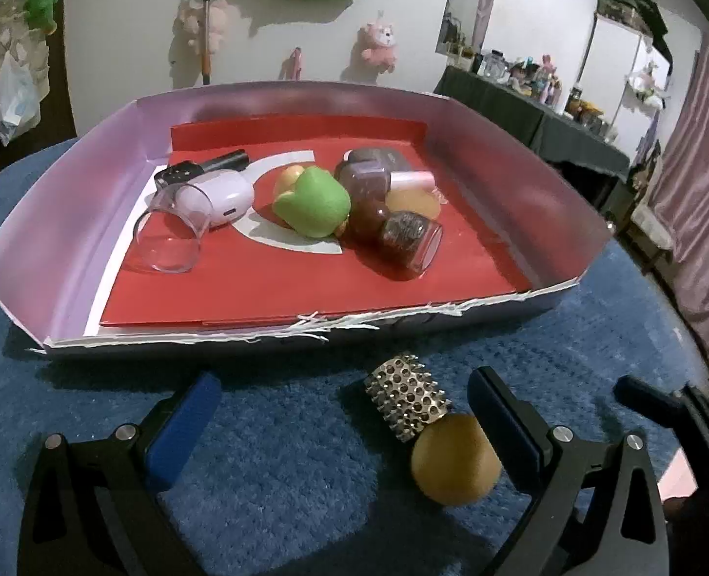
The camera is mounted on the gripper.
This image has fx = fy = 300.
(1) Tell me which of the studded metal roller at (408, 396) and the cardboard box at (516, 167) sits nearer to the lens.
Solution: the studded metal roller
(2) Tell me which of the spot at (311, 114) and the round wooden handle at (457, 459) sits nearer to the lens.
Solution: the round wooden handle at (457, 459)
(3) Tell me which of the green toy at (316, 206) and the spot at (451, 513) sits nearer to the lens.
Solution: the spot at (451, 513)
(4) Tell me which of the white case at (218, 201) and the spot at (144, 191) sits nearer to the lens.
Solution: the white case at (218, 201)
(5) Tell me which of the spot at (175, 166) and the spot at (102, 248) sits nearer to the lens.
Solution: the spot at (102, 248)
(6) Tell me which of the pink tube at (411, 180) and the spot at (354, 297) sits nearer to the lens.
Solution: the spot at (354, 297)
